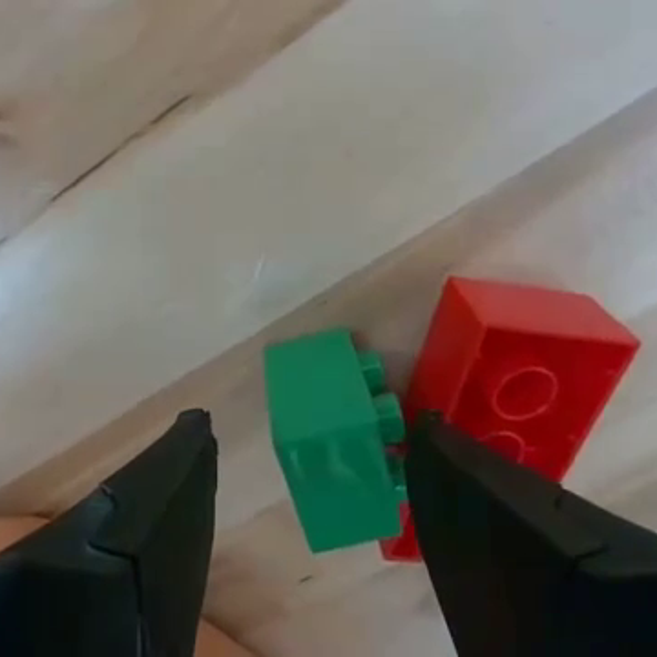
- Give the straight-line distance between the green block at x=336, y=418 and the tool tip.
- 0.3 inches
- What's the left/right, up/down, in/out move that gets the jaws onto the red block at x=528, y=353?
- Right: 1.6 inches, up: 0.6 inches, forward: 0.2 inches
